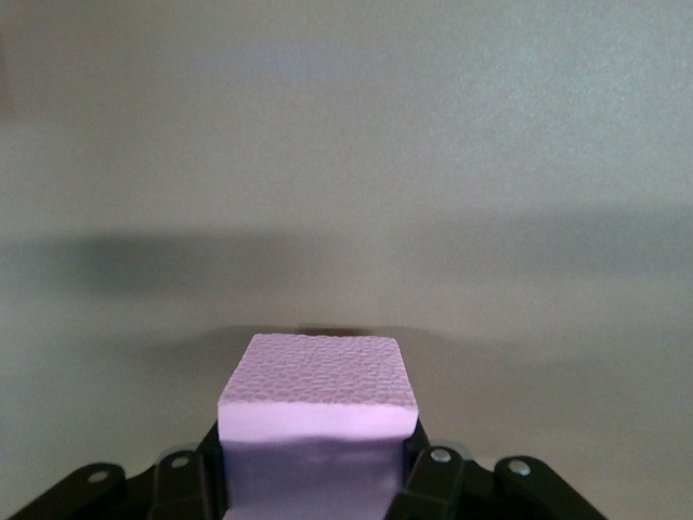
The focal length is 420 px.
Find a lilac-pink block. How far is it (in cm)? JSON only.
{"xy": [318, 412], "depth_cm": 12.0}
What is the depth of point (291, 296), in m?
0.206
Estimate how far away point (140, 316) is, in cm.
21.3
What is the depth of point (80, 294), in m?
0.213
